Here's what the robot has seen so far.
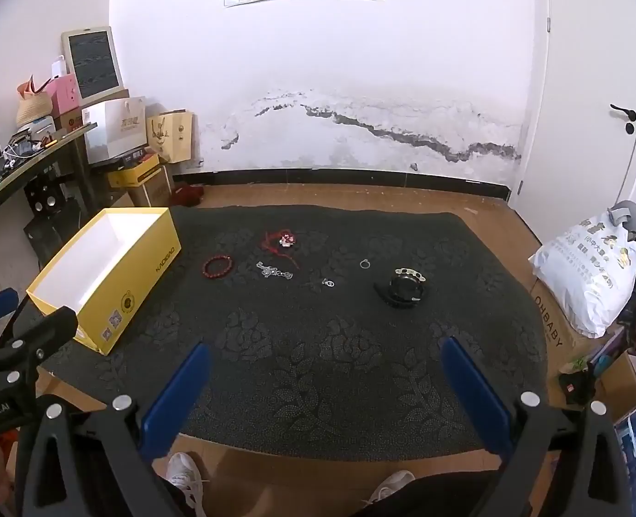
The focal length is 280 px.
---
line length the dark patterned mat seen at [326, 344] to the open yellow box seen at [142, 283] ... 36.3 cm.
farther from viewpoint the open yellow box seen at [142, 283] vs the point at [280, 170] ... The point at [280, 170].
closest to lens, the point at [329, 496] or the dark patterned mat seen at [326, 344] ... The dark patterned mat seen at [326, 344].
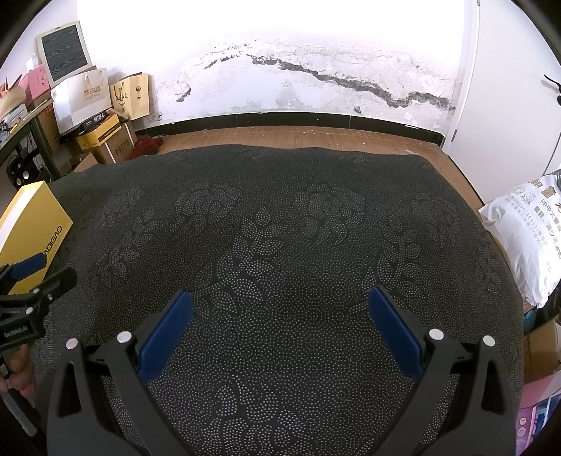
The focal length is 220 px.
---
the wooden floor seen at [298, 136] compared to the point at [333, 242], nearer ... The point at [333, 242].
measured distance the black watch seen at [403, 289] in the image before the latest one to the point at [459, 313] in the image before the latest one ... 11.2 cm.
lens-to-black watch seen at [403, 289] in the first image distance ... 44.8 cm.
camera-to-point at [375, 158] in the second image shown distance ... 33.5 cm.
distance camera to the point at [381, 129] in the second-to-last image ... 160.2 cm.
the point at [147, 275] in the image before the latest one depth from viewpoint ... 47.4 cm.
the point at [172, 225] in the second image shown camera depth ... 24.9 cm.
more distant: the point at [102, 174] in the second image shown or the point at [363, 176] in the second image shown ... The point at [102, 174] in the second image shown.
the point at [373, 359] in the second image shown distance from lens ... 14.6 cm.
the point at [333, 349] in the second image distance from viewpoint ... 15.6 cm.
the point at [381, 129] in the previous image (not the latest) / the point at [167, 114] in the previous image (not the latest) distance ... 137.9 cm.
